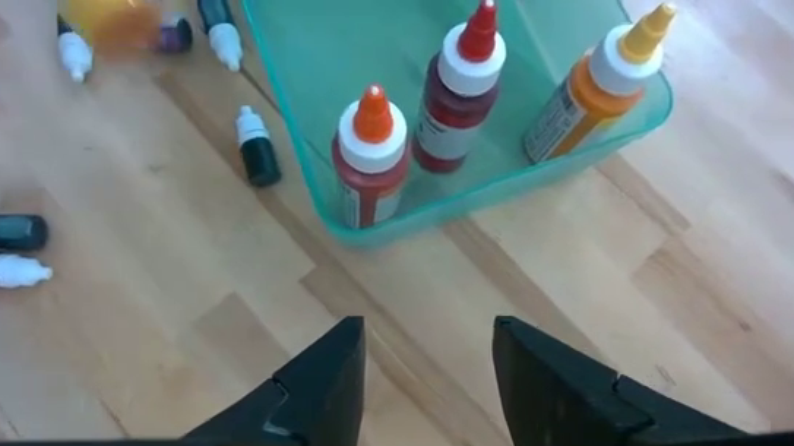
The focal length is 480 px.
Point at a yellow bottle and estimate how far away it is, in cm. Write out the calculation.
Position in the image: (598, 92)
Endpoints: (579, 60), (629, 110)
Apparent span = √((629 − 579)² + (110 − 60)²) = 71 px
True span ≈ 3.3 cm
Depth = focal length × true span ÷ apparent span = 480 × 3.3 ÷ 71 = 22.3 cm
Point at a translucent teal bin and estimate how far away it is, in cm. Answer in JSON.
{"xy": [339, 44], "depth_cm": 30.3}
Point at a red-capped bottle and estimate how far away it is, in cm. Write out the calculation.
Position in the image: (462, 88)
Endpoints: (427, 78), (497, 93)
Apparent span = √((497 − 427)² + (93 − 78)²) = 72 px
True span ≈ 3.2 cm
Depth = focal length × true span ÷ apparent span = 480 × 3.2 ÷ 72 = 21.3 cm
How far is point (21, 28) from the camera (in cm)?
29.2
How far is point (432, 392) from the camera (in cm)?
26.1
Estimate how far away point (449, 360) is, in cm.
26.5
